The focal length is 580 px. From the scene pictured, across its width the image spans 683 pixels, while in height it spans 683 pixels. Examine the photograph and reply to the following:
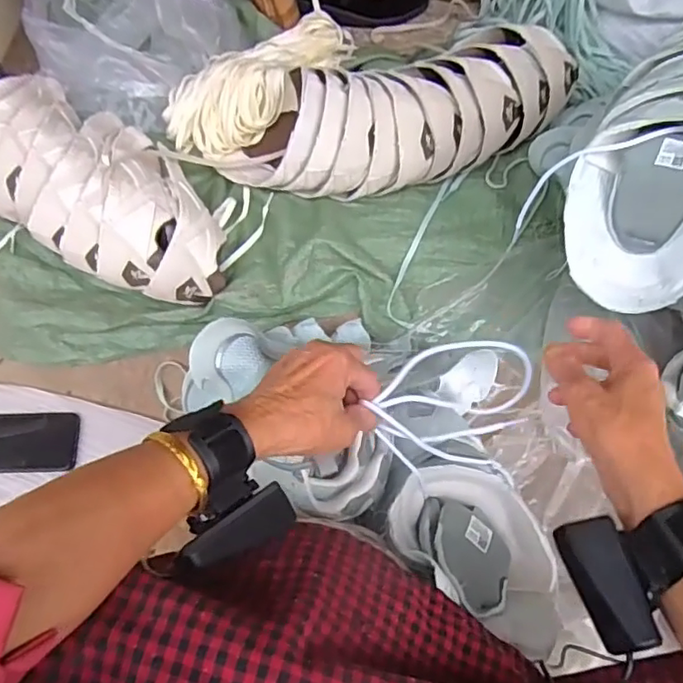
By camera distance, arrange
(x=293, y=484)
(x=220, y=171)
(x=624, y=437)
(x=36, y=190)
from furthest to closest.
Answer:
(x=220, y=171), (x=36, y=190), (x=293, y=484), (x=624, y=437)

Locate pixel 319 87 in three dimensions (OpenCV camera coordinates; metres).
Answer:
(-0.025, -0.310, 0.741)

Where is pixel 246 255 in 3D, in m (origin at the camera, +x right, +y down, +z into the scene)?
(-0.124, -0.111, 0.789)

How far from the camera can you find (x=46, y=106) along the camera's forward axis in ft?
2.505

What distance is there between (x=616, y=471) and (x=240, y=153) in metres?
0.689

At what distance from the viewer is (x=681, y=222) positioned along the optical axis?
54.4cm

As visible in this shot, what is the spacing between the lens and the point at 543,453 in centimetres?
66.6

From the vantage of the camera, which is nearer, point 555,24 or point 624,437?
point 624,437

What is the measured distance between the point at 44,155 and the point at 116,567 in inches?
23.66

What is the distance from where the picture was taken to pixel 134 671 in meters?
0.272

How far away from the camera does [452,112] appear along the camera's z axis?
2.445 ft

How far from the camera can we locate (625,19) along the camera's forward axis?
849mm

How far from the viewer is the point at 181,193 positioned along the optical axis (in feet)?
2.429

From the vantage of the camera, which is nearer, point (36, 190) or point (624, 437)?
point (624, 437)

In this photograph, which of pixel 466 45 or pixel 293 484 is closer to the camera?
pixel 293 484

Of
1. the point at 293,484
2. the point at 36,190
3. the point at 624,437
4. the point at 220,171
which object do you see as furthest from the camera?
the point at 220,171

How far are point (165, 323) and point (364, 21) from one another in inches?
25.48

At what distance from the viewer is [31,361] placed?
2.589ft

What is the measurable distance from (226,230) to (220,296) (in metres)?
0.099

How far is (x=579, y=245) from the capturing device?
571mm

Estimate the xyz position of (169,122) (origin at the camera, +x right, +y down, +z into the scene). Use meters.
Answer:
(-0.239, -0.305, 0.857)

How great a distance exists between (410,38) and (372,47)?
73mm

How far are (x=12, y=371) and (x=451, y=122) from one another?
662 millimetres
